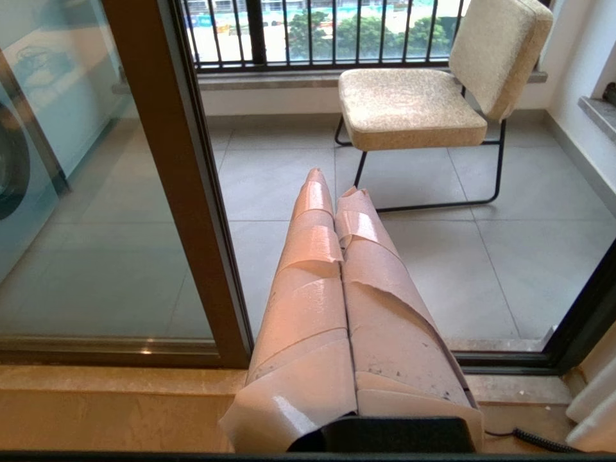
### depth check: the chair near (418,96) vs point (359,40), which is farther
point (359,40)

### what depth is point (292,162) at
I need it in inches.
about 84.7 inches

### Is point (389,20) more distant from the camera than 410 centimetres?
no

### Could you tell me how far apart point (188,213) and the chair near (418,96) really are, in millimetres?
about 1276 millimetres

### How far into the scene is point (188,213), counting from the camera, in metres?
about 0.873 metres

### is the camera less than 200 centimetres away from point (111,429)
yes

